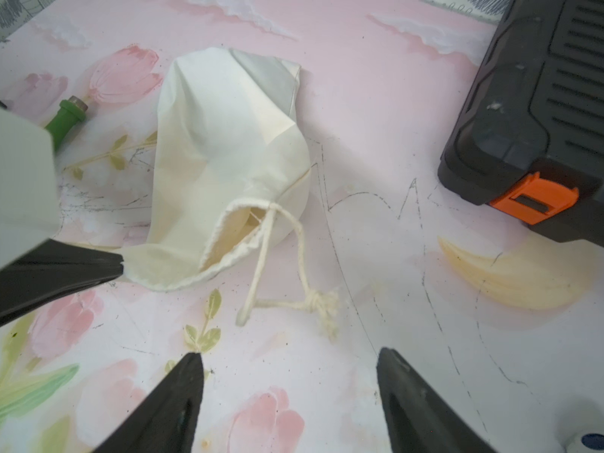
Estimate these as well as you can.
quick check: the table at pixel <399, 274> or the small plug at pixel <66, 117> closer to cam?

the table

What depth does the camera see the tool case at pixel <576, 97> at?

8.6 inches

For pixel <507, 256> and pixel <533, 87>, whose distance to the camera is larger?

pixel <507, 256>

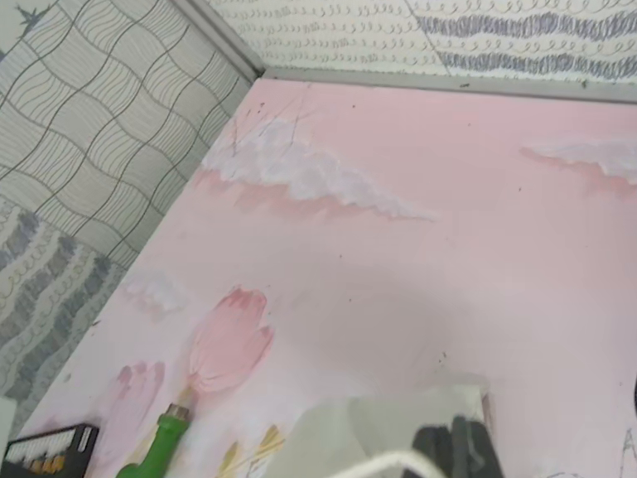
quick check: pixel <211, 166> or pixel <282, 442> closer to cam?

pixel <282, 442>

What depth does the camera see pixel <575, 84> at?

21.1 inches

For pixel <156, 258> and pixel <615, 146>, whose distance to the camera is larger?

pixel <156, 258>

